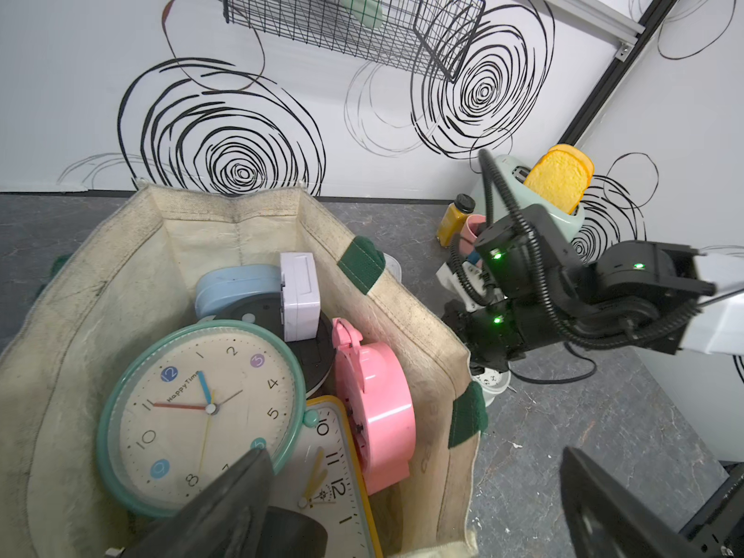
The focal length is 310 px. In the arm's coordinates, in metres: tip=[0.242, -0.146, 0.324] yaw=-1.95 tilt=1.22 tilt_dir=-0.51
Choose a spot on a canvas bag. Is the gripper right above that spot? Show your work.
Canvas bag: pixel (119, 295)
Spot straight below the gripper: (326, 532)
Gap right in the image ≈ -0.170 m
Gap up in the image ≈ 0.110 m
Image right, in the arm's axes = (cos(yaw), sin(yaw)) = (cos(-1.95), sin(-1.95)) = (-0.370, -0.929)
Image up, in the arm's axes = (-sin(yaw), cos(yaw)) = (0.929, -0.370)
Move = gap right × image right + gap up × image up = -0.170 × (-0.370, -0.929) + 0.110 × (0.929, -0.370) = (0.165, 0.117) m
Goal = tip + move = (0.242, -0.146) + (0.165, 0.117) = (0.407, -0.029) m
Distance to move = √(0.165² + 0.117²) = 0.202 m
Lined up (within 0.02 m)? 0.202 ≥ 0.02, so no
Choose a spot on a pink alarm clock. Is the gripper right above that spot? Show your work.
Pink alarm clock: pixel (370, 380)
Spot straight below the gripper: (326, 532)
Gap right in the image ≈ 0.007 m
Gap up in the image ≈ 0.079 m
Image right, in the arm's axes = (cos(yaw), sin(yaw)) = (cos(-1.95), sin(-1.95)) = (-0.370, -0.929)
Image up, in the arm's axes = (-sin(yaw), cos(yaw)) = (0.929, -0.370)
Move = gap right × image right + gap up × image up = 0.007 × (-0.370, -0.929) + 0.079 × (0.929, -0.370) = (0.071, -0.036) m
Goal = tip + move = (0.242, -0.146) + (0.071, -0.036) = (0.313, -0.182) m
Distance to move = √(0.071² + (-0.036)²) = 0.080 m
Lined up (within 0.02 m)? 0.080 ≥ 0.02, so no
